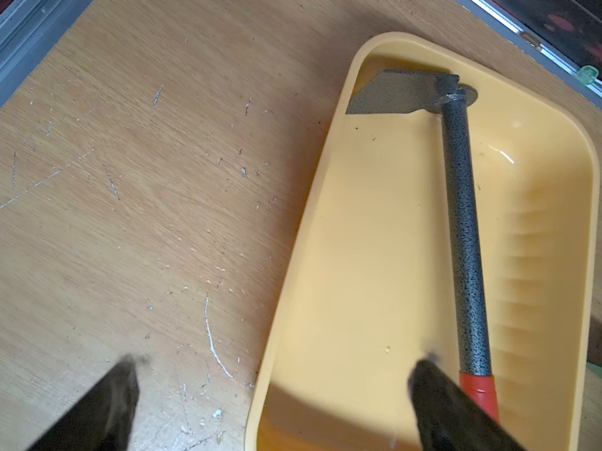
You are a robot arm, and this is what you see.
Relative to my fingertips, how far to the side is the dark speckled shaft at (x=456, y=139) (cm)? Positive means right.

17.4

Relative to my fingertips, how far to the side is the red grip (cm)? Use signs: + is right.

16.7

By how much should the gripper move forward to bring its tips level with the dark speckled shaft (cm)?

22.2

How far does the arm still need to advance before the fingertips are even with the red grip (cm)?

10.0

